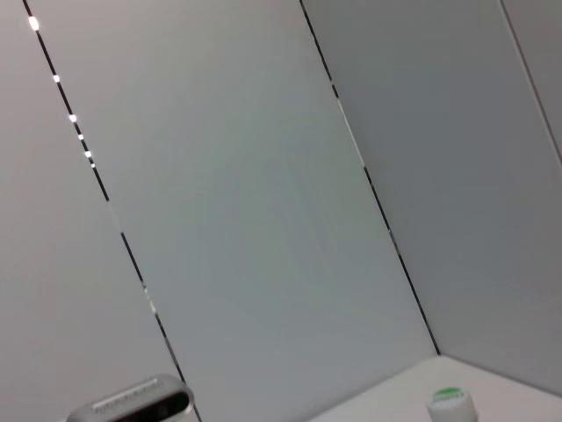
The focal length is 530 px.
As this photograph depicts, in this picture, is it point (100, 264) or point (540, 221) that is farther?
point (100, 264)

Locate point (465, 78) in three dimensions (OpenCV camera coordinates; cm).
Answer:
(19.1, -14.3, 57.3)

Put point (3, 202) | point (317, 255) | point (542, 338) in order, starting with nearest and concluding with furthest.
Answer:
point (542, 338) < point (3, 202) < point (317, 255)

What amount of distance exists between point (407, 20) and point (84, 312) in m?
0.59

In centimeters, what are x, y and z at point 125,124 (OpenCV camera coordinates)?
(-24.3, -13.2, 80.2)

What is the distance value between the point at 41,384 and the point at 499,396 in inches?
24.89

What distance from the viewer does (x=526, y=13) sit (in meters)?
0.47

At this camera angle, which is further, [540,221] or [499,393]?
[499,393]

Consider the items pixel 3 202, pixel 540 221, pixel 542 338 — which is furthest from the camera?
pixel 3 202

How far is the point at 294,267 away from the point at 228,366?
184 mm

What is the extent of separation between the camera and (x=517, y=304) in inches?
25.57

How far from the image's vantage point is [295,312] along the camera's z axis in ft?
2.80

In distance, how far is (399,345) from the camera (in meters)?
0.89

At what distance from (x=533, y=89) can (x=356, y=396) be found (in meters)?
0.57

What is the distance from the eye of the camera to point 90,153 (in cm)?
79.1

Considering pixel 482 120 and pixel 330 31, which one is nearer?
pixel 482 120

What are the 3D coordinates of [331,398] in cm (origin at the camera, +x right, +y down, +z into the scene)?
(7.2, 30.2, 86.6)

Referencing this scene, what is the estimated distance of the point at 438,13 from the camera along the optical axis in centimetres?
57.2

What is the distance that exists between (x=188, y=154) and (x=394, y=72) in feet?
1.09

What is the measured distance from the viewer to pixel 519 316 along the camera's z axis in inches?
25.78

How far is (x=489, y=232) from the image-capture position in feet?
2.11

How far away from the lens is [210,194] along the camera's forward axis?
827mm

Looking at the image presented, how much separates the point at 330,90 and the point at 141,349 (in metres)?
0.50
